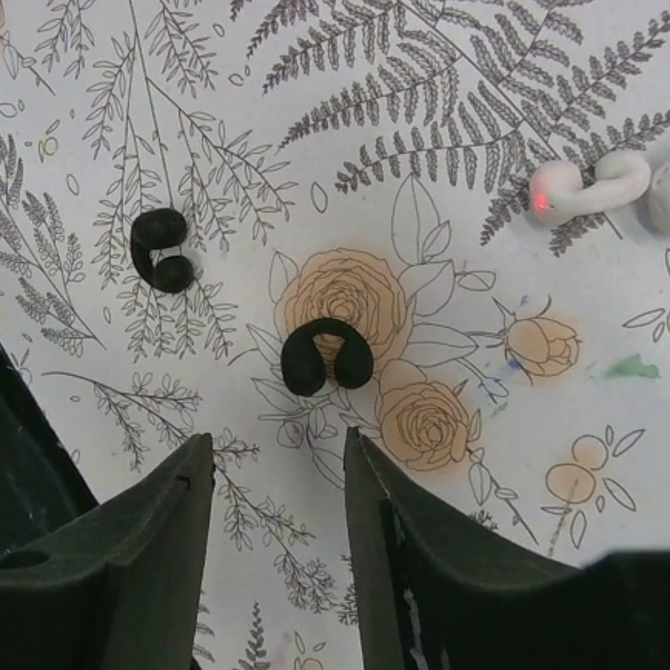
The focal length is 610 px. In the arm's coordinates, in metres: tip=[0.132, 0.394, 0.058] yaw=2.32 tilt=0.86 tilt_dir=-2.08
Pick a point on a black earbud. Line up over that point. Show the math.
Black earbud: pixel (328, 359)
Going straight down, the gripper lands at: (326, 423)
Error right in the image ≈ 0.001 m
Error up in the image ≈ 0.021 m
Image right, in the arm's axes = (cos(yaw), sin(yaw)) = (cos(2.32), sin(2.32)) = (-0.681, 0.732)
Image up, in the arm's axes = (-sin(yaw), cos(yaw)) = (-0.732, -0.681)
Move = error right · image right + error up · image up = 0.001 · (-0.681, 0.732) + 0.021 · (-0.732, -0.681) = (-0.016, -0.014) m
New position = tip + move = (0.132, 0.394) + (-0.016, -0.014) = (0.116, 0.380) m
Length of the move = √((-0.016)² + (-0.014)²) = 0.021 m
Already lined up (within 0.02 m)? 0.021 ≥ 0.02, so no
